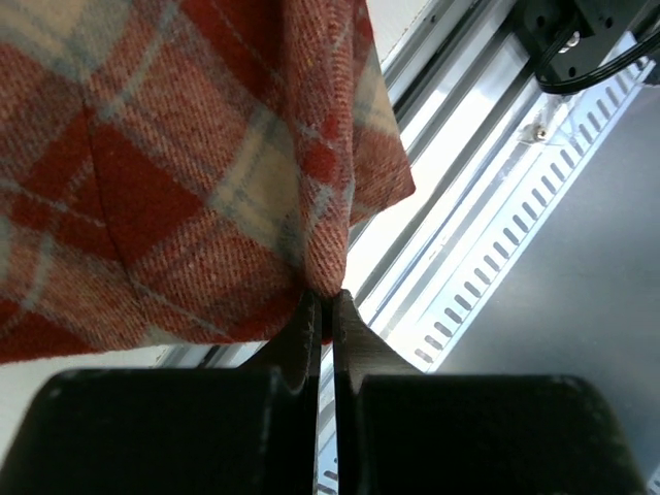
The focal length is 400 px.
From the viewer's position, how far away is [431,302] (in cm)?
26.5

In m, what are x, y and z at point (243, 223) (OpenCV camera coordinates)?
(-0.035, -0.010, 0.162)

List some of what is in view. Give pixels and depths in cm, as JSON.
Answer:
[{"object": "skirt", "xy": [156, 155], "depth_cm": 15.7}]

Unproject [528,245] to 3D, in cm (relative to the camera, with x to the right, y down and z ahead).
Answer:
(14.2, -0.1, 28.5)

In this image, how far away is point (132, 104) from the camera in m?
0.154

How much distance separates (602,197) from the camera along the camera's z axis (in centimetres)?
30.0

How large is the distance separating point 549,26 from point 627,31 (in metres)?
0.079

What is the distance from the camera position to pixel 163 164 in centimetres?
15.8

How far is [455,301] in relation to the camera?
0.273 meters

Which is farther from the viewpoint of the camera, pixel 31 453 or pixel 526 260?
pixel 526 260

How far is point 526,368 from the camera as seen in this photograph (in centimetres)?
31.4

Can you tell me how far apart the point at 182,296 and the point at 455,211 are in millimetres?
174

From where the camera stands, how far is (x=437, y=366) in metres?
0.280

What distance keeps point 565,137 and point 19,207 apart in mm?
313

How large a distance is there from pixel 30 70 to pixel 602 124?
336 mm

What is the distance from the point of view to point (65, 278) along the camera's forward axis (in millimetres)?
158

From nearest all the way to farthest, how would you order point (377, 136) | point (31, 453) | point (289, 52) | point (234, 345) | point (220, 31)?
point (31, 453) → point (289, 52) → point (220, 31) → point (377, 136) → point (234, 345)

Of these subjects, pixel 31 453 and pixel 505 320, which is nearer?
pixel 31 453
